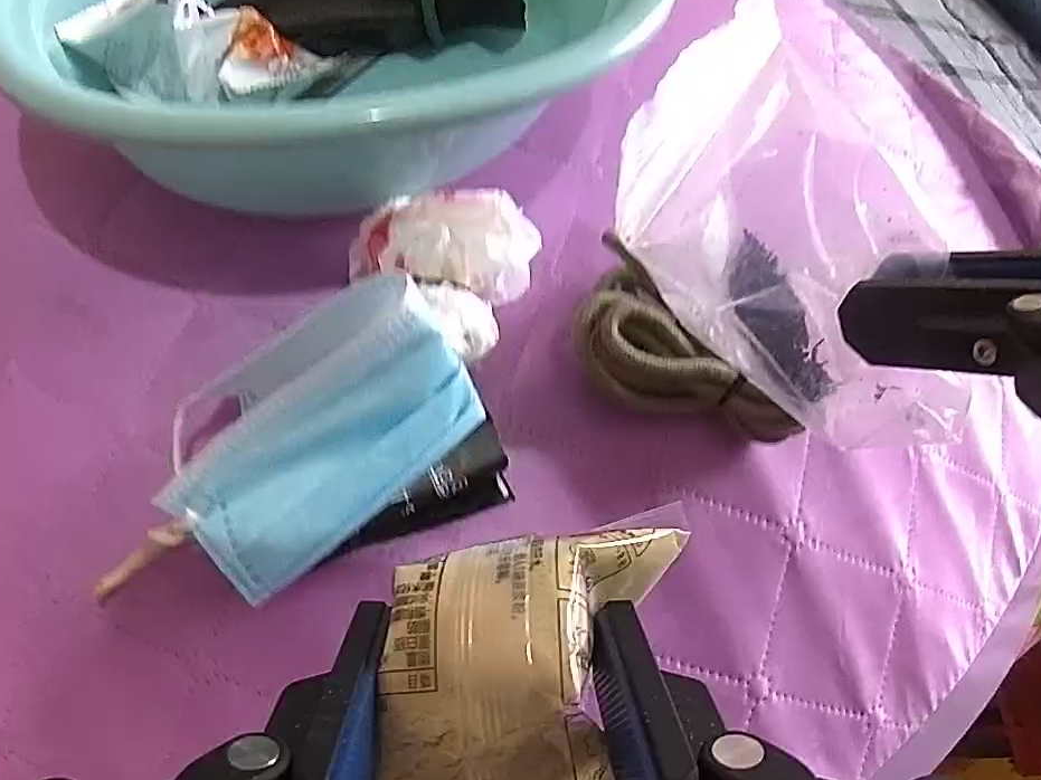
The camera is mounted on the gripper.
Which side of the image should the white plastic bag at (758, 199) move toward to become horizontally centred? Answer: left
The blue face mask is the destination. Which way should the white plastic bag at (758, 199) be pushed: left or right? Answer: left
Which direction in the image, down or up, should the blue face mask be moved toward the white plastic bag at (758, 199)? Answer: up
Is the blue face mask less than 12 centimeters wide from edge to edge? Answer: Yes.
